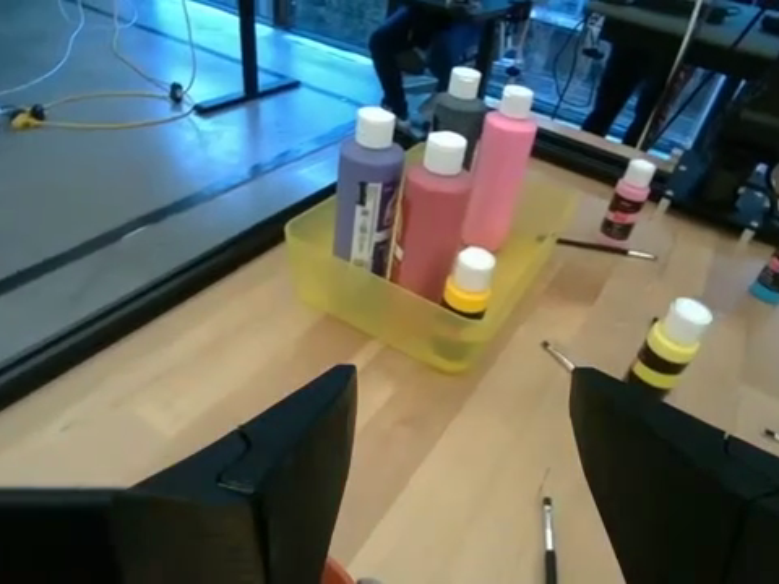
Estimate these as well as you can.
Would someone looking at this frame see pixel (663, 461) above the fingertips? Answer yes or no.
no
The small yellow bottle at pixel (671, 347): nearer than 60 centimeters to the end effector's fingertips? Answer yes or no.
yes
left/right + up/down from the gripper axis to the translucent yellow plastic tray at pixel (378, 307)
3.8 centimeters to the left and 9.1 centimeters down
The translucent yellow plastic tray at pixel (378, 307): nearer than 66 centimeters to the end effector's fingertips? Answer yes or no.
yes
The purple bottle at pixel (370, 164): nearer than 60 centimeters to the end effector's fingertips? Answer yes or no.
yes
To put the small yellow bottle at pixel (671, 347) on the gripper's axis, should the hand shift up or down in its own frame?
down
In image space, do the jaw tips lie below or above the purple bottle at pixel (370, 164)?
below
